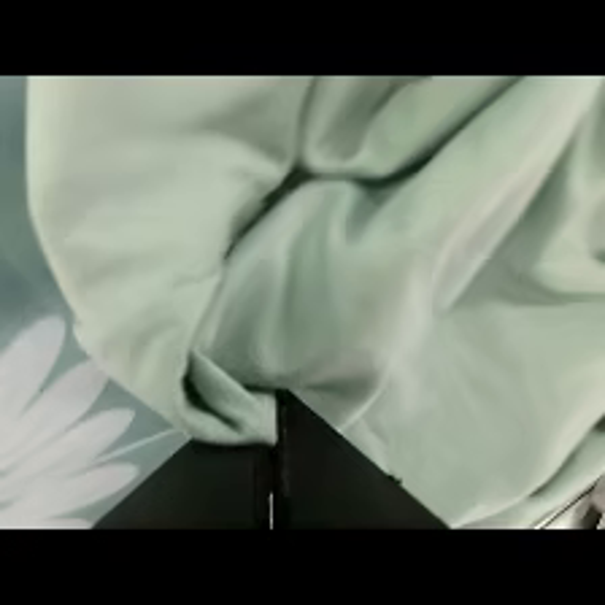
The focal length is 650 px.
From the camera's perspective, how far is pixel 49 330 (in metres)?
0.167

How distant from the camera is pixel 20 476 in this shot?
181 millimetres

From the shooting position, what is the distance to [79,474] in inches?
7.64

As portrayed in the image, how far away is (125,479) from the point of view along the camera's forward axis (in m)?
0.207

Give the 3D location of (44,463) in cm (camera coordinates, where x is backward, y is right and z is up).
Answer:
(-18.4, -6.7, -4.3)

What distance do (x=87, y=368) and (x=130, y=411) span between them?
0.023 meters

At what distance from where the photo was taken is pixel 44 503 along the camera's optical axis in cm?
19.1

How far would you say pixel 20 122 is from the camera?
136 mm

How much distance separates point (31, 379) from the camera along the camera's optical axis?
170 millimetres

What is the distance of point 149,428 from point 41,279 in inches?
2.58

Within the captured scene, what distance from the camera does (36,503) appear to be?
0.189 metres

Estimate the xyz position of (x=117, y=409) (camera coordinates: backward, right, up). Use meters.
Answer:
(-0.192, -0.049, -0.028)

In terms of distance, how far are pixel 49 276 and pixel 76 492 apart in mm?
73

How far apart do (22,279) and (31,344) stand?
0.061 feet

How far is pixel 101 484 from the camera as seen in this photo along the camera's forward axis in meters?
0.201

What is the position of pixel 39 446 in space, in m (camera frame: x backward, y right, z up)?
(-0.180, -0.068, -0.037)
